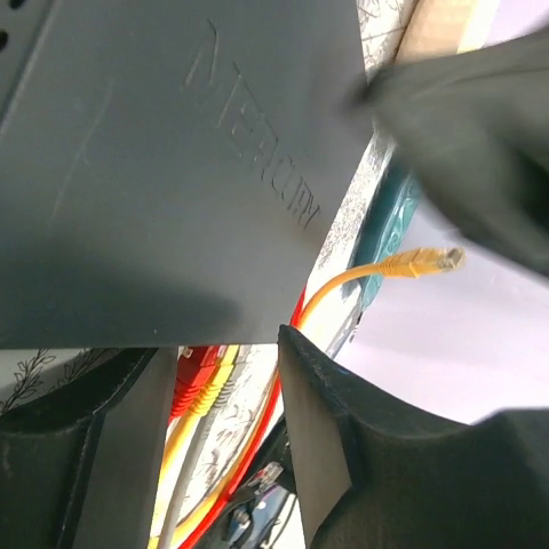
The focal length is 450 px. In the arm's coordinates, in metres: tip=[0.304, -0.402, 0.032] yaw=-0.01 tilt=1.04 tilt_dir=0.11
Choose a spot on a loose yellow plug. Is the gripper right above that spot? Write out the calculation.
Loose yellow plug: pixel (429, 262)
Spot straight below the gripper: (223, 333)
Error right in the picture ≈ 0.104 m
Error up in the picture ≈ -0.026 m (as if seen from straight overhead; perspective puts the point's pixel above the landing spot)
Picture right, in the arm's axes = (cos(yaw), sin(yaw)) = (cos(-0.01), sin(-0.01)) = (1.000, -0.010)
Picture up, in the arm's axes = (-sin(yaw), cos(yaw)) = (0.010, 1.000)
Move = error right × picture right + error up × picture up = 0.104 × (1.000, -0.010) + (-0.026) × (0.010, 1.000) = (0.104, -0.027) m
Target = tip + move = (0.304, -0.402) + (0.104, -0.027) = (0.408, -0.429) m
Distance to move = √(0.104² + (-0.027)²) = 0.107 m
Lined up (within 0.02 m)? 0.107 ≥ 0.02, so no
